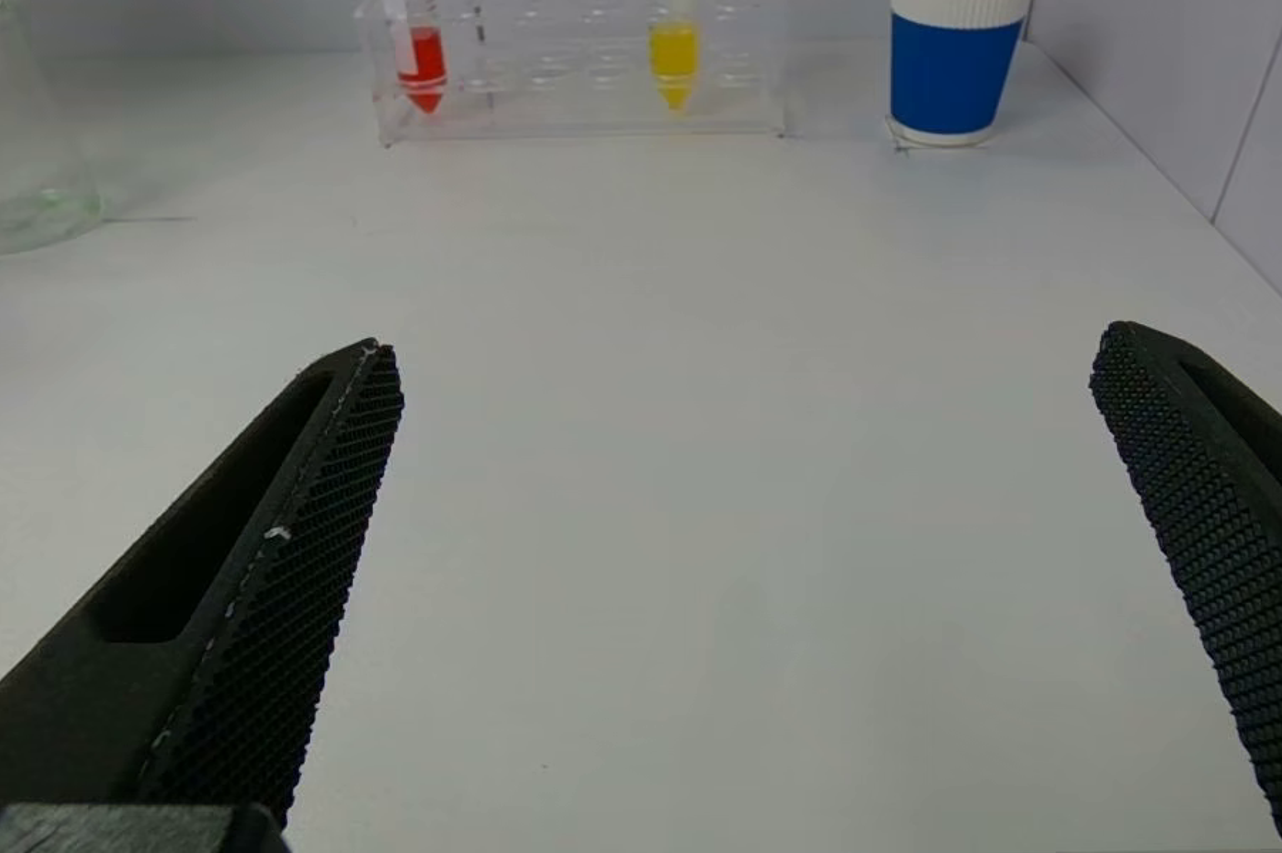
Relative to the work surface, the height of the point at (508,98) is 0.021 m.
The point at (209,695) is 0.153 m above the work surface.
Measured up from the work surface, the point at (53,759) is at 0.156 m.
